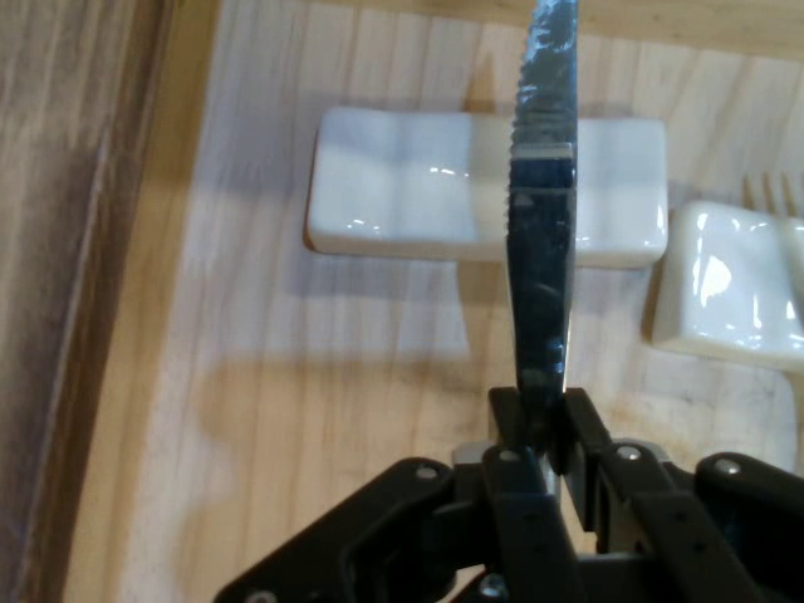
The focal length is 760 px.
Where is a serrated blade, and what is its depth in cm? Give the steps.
Position in the image: (545, 119)
Edge pixels: (509, 217), (575, 219)
Size in pixels = √((575 - 509)² + (219 - 217)²) = 66 px
True size ≈ 1.3 cm
Depth = focal length · true size / size in pixels = 760 · 1.3 / 66 = 15.0 cm
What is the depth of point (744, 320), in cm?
21.9
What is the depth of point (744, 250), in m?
0.222
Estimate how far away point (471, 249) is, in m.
0.230
